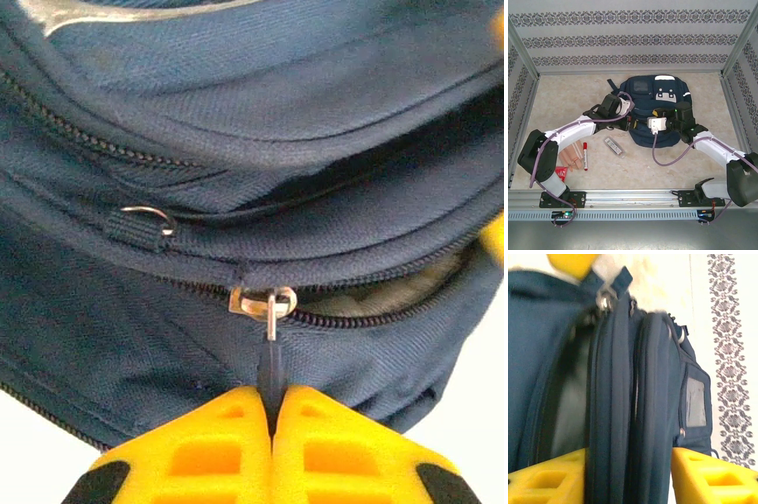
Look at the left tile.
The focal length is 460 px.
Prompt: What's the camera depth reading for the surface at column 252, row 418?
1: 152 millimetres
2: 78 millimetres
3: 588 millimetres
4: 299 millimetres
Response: 2

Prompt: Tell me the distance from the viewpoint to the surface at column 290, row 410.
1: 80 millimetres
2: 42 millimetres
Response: 1

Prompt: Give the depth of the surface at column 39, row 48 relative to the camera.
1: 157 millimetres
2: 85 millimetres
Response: 2

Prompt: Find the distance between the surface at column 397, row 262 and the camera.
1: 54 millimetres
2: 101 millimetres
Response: 2

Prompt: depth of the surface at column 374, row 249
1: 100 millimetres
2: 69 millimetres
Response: 1

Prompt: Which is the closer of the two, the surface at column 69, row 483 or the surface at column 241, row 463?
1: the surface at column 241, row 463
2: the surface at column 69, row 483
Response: 1

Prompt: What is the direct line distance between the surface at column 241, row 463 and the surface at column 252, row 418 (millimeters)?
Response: 12 millimetres

